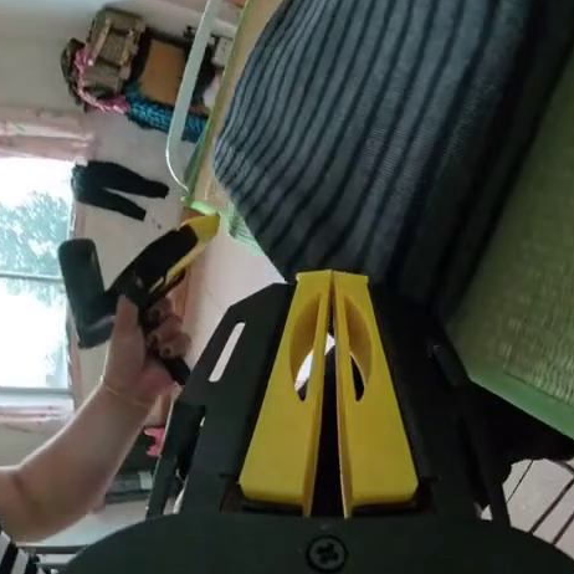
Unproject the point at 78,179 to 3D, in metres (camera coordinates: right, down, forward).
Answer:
(-1.897, -0.949, 2.822)

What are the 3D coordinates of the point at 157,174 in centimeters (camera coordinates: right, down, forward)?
(-125.6, -105.6, 316.6)

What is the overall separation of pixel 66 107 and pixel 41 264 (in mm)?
1536

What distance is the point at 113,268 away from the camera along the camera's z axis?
10.576ft

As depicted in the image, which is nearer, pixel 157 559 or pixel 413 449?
pixel 157 559

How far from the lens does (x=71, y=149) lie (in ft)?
8.948

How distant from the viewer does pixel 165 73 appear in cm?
226.4

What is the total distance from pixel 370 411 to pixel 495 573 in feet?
0.137

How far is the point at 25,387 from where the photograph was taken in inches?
133.92

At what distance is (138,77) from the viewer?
84.80 inches

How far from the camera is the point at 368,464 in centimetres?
6.4

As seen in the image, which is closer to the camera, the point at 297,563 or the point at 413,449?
the point at 297,563

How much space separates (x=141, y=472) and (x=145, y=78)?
142.39 inches

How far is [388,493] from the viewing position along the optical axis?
0.059 metres

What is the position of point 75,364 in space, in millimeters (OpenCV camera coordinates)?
(-2204, 783, 3264)

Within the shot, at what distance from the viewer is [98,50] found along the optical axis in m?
1.857

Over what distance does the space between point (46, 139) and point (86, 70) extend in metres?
1.076

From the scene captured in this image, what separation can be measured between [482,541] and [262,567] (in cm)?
3.5

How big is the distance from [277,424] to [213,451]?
0.015m

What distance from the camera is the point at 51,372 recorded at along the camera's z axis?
3.459 metres
